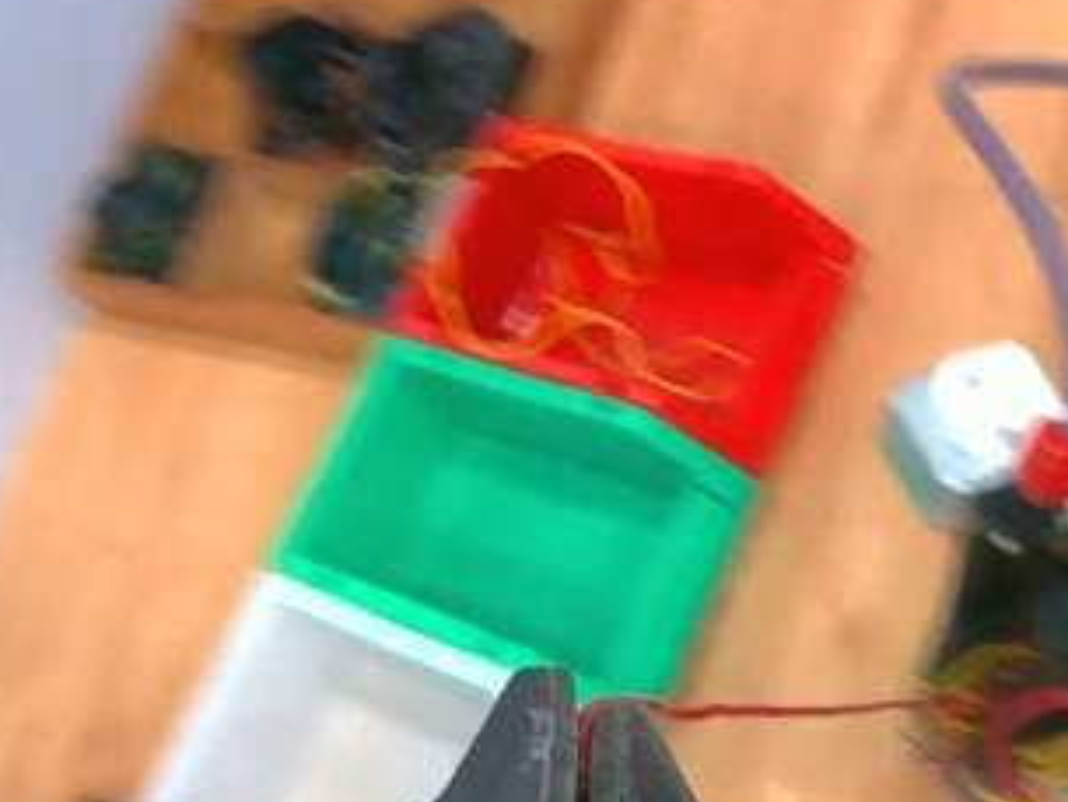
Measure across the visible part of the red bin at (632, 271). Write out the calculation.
True size ≈ 18.2 cm
Opposite edges: (461, 204), (816, 346)
Size in pixels = √((816 − 461)² + (346 − 204)²) = 382 px
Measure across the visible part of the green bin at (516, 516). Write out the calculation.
True size ≈ 18.7 cm
Opposite edges: (333, 443), (714, 596)
Size in pixels = √((714 − 333)² + (596 − 443)²) = 411 px
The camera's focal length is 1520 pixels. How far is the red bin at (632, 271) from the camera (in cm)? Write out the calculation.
Distance = focal length × true size ÷ size in pixels = 1520 × 18.2 ÷ 382 = 72.4 cm
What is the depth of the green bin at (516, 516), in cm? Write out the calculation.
Distance = focal length × true size ÷ size in pixels = 1520 × 18.7 ÷ 411 = 69.2 cm
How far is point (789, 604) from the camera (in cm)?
66.5
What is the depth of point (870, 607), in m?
0.650
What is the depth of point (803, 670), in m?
0.652
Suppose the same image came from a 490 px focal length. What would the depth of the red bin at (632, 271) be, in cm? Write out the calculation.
Distance = focal length × true size ÷ size in pixels = 490 × 18.2 ÷ 382 = 23.3 cm
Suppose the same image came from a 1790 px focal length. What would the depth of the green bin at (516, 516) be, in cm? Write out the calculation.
Distance = focal length × true size ÷ size in pixels = 1790 × 18.7 ÷ 411 = 81.4 cm
